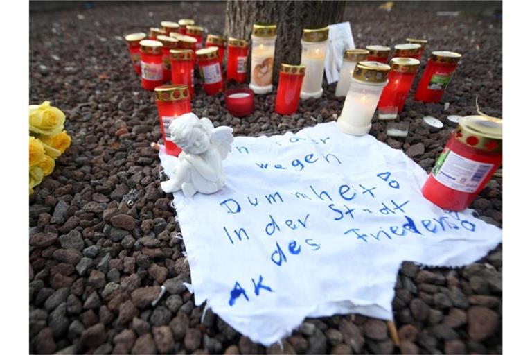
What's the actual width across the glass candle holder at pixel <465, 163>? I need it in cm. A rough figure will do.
7 centimeters
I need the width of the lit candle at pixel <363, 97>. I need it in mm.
58 millimeters
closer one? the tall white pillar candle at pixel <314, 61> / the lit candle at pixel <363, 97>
The lit candle
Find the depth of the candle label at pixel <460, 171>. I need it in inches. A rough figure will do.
18 inches
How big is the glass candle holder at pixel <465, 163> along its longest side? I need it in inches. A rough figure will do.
5 inches
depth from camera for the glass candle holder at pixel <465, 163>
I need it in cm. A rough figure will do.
44 centimeters
